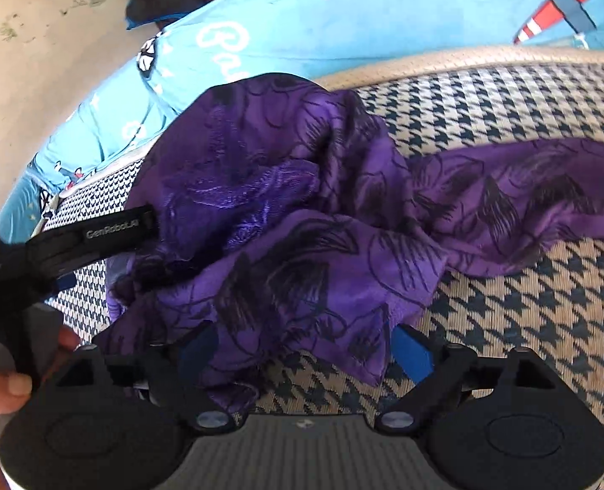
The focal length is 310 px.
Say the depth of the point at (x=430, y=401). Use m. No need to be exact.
The point at (x=430, y=401) sits about 0.06m away.
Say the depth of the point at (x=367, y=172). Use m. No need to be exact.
The point at (x=367, y=172) sits about 0.21m away.
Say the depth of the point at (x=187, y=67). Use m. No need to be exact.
The point at (x=187, y=67) sits about 0.43m away.
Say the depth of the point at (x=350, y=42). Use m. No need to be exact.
The point at (x=350, y=42) sits about 0.34m away.
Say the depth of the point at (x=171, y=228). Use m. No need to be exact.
The point at (x=171, y=228) sits about 0.18m away.
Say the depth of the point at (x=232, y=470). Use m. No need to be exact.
The point at (x=232, y=470) sits about 0.04m away.
